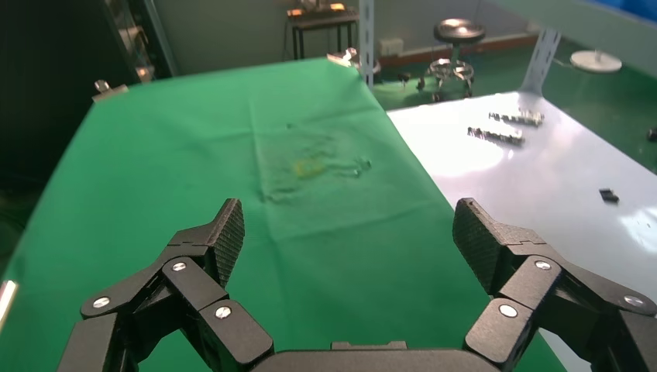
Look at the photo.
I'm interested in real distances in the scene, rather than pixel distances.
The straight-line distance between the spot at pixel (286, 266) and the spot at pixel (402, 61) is 2765 mm.
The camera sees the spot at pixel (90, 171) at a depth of 574 mm.
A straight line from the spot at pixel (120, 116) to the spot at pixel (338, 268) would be 588 mm long.
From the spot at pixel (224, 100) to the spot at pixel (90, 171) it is 290 mm.
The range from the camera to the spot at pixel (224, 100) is 732 mm.
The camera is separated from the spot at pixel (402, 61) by 2835 mm.
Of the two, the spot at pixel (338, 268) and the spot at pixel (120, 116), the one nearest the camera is the spot at pixel (338, 268).
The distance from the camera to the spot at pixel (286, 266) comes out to 419 mm.
